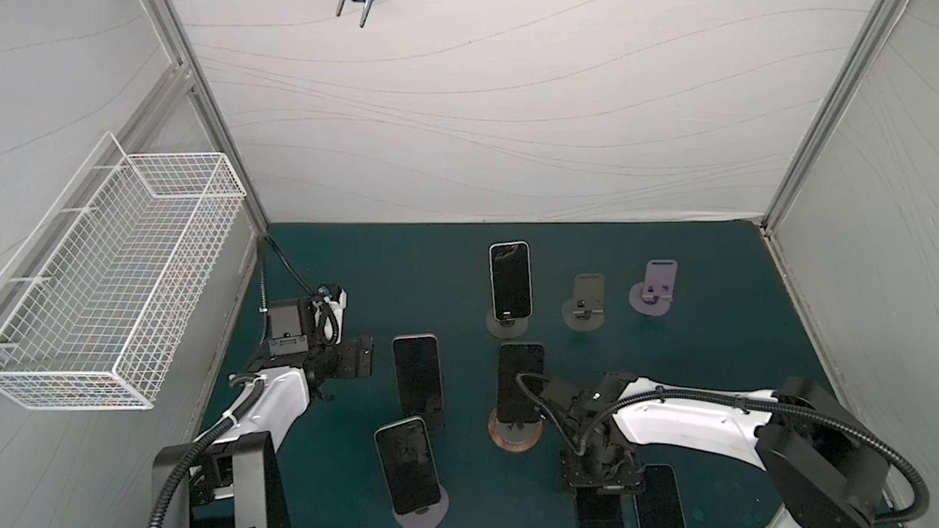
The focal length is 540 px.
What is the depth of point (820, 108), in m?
1.057
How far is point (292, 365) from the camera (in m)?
0.649
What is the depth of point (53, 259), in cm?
64.4
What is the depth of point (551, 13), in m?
0.908
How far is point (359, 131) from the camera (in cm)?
108.8
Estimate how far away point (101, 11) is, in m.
0.779
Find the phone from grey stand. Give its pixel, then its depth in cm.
(656, 497), 83.8 cm
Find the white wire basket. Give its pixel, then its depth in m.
(100, 302), 0.704 m
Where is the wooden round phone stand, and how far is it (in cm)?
(515, 437), 91.2 cm
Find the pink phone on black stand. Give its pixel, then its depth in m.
(420, 391), 0.869 m
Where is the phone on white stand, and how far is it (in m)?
(512, 293), 1.011 m
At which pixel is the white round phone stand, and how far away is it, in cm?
(499, 328), 106.9 cm
